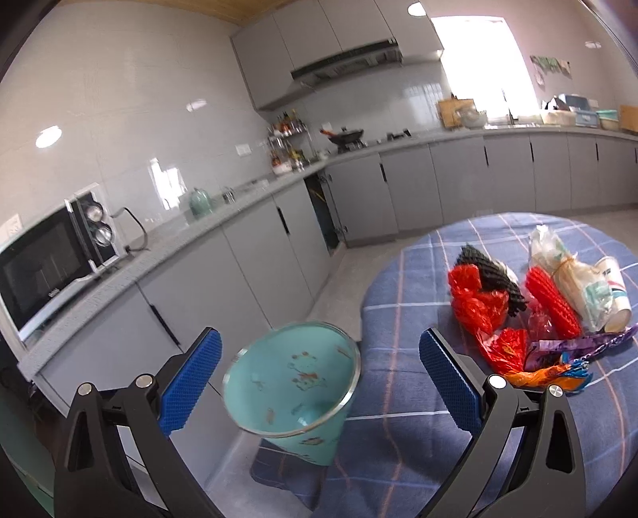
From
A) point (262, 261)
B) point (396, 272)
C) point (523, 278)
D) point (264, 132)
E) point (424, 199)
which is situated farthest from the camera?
point (264, 132)

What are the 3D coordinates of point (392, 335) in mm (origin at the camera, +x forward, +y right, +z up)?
(306, 98, -98)

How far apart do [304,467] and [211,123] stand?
6.472 ft

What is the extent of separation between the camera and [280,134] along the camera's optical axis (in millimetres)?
2094

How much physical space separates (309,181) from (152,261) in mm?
1567

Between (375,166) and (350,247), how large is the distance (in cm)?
72.9

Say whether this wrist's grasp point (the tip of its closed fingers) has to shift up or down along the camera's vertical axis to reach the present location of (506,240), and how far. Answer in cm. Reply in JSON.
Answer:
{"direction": "up", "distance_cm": 8.0}

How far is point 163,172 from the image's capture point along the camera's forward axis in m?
1.16

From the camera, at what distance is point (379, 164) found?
1686mm

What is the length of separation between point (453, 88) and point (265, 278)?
226.1 centimetres

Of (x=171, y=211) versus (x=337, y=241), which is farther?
(x=337, y=241)

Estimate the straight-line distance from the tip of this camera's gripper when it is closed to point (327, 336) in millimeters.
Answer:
291

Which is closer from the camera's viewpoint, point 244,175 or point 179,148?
point 179,148

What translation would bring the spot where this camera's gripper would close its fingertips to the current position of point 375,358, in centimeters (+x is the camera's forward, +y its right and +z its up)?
(14.8, 6.9, -8.3)

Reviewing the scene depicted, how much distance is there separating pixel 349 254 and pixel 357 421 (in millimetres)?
1830

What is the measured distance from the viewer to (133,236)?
3.238 ft

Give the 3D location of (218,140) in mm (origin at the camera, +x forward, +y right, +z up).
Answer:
(1562, -747, 907)

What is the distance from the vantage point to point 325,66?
4.853 feet

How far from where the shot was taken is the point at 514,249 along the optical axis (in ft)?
1.22

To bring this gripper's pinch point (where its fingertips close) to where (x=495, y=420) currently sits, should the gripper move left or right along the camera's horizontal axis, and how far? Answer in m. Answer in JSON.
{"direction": "right", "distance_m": 0.051}

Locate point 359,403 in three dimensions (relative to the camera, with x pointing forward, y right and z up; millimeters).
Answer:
(244, 46, -160)

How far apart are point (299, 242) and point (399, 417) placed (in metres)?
1.20

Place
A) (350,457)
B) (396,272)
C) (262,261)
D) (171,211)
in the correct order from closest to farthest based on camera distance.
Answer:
(350,457) < (396,272) < (262,261) < (171,211)

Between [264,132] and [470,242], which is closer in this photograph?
[470,242]

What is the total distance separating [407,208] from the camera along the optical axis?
1.79 m

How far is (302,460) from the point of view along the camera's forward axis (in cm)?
36.7

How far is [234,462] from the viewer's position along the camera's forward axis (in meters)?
0.66
